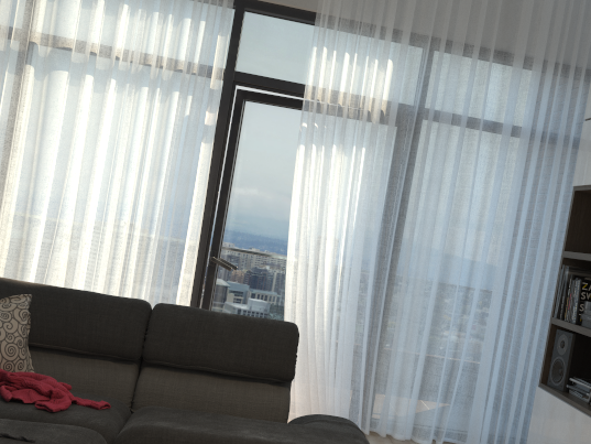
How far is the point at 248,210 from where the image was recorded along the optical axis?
20.6 ft

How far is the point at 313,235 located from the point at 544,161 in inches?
59.3

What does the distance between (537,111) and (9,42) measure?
3135 mm

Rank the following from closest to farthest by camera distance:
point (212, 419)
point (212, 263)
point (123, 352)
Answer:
point (212, 419) < point (123, 352) < point (212, 263)

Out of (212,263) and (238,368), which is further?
(212,263)

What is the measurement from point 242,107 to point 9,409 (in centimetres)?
317

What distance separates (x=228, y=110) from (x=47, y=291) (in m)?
2.13

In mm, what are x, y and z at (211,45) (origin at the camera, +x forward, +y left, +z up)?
(5933, 486, 1037)

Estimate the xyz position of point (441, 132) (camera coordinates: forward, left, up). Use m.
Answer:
(5.87, -0.88, 0.54)

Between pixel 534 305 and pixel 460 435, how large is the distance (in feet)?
3.09

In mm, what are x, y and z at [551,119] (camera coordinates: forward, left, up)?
(5922, -1574, 633)

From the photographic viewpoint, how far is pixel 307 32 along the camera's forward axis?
6.14 metres

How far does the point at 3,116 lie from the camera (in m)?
5.77

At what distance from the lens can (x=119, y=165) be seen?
5.80 m

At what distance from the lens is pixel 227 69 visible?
238 inches

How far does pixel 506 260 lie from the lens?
19.3ft

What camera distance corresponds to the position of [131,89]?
19.0 feet

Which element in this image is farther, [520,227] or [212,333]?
[520,227]

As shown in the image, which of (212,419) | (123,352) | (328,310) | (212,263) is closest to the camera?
(212,419)

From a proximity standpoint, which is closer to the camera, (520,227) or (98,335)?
(98,335)

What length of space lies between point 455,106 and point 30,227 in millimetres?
2609

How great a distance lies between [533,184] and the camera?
6.04 m

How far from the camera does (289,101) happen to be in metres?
6.22
